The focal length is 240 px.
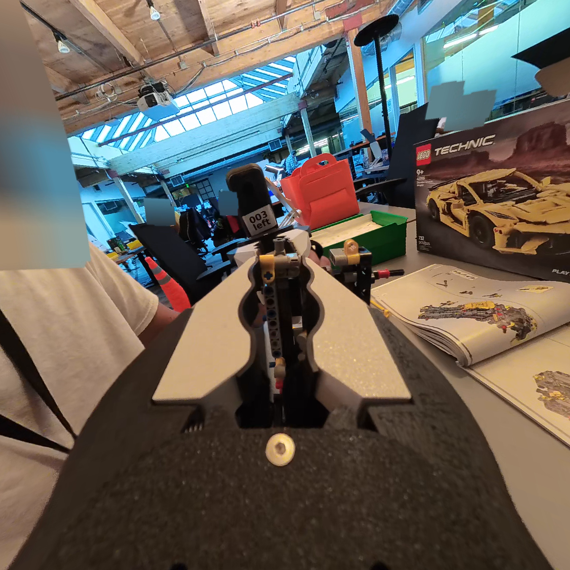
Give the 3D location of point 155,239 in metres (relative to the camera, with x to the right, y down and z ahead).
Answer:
(-0.631, -0.223, 1.162)

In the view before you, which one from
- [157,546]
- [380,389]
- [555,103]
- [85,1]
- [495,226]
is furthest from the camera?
[85,1]

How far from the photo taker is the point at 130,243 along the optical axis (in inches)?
141.19

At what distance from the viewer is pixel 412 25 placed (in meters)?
4.587

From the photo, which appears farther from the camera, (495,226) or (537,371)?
(495,226)

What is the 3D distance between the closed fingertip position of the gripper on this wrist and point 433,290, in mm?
442

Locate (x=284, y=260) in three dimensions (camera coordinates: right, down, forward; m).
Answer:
(0.000, -0.014, 0.138)

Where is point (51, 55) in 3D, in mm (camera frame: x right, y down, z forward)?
(-3205, -3156, 3283)

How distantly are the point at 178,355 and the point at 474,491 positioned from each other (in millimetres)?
78

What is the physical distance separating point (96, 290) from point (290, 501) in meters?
0.392

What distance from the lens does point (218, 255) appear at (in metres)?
4.216

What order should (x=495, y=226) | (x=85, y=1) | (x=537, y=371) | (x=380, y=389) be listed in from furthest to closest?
(x=85, y=1)
(x=495, y=226)
(x=537, y=371)
(x=380, y=389)

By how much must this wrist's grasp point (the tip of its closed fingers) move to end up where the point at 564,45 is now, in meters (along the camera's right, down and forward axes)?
(1.381, -1.165, 1.028)

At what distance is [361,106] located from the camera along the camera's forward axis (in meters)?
4.720

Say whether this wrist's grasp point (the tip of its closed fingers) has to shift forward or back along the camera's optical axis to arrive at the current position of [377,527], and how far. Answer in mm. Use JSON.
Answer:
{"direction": "back", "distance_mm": 112}

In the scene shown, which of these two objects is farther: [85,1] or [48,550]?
[85,1]

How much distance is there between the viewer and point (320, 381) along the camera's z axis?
0.070m

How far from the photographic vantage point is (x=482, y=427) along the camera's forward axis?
0.823 ft

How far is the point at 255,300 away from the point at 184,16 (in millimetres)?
5341

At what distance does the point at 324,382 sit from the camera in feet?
0.227

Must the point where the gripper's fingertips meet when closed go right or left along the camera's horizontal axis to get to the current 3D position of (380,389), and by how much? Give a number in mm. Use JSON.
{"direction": "right", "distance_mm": 27}

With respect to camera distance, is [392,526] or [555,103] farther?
[555,103]

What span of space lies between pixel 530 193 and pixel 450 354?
29.4 centimetres

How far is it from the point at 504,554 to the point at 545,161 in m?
0.522

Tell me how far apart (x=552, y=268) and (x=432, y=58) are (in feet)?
21.533

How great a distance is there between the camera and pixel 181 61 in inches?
154.99

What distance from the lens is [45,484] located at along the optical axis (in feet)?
0.733
